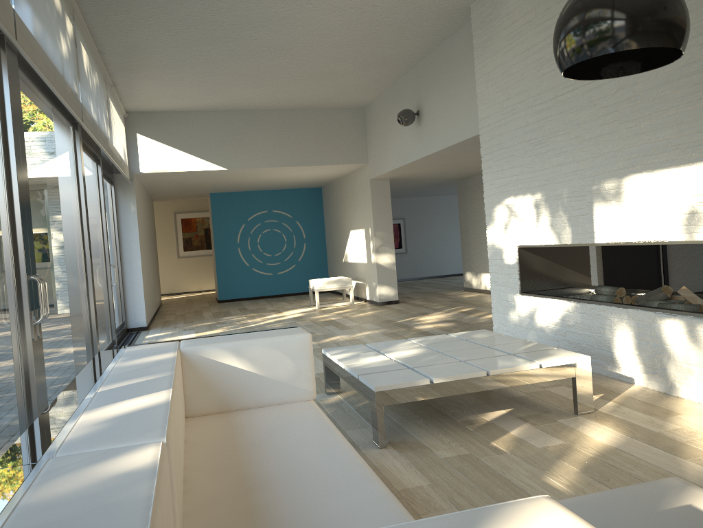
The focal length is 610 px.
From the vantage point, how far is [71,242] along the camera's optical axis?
4.26 metres

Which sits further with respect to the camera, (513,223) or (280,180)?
(280,180)

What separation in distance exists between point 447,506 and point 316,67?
5.70m

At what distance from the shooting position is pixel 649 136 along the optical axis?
3.50 metres

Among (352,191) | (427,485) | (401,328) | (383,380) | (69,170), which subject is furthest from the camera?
(352,191)

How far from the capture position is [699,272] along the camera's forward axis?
25.1 ft

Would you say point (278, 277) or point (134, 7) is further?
point (278, 277)

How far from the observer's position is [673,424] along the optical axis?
3.00m

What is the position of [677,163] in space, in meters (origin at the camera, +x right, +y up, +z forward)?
(1.78, 0.50, 3.32)

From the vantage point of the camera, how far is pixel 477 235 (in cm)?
1022

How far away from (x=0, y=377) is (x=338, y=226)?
923cm

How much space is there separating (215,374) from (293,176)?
8099 mm

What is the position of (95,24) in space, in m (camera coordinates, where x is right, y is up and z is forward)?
(-2.20, 1.99, 5.24)

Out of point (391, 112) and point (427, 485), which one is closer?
point (427, 485)

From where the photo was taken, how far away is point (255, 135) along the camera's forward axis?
351 inches

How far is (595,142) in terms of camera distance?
396 centimetres

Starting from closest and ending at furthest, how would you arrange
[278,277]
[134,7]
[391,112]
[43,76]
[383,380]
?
[383,380]
[43,76]
[134,7]
[391,112]
[278,277]

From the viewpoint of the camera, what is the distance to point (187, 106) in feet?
27.5

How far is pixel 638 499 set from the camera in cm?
141

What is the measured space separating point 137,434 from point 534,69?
13.6 ft

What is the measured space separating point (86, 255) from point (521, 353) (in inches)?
130

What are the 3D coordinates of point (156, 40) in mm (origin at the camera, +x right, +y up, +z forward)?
(-1847, 2033, 5757)

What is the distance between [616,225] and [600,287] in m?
0.77
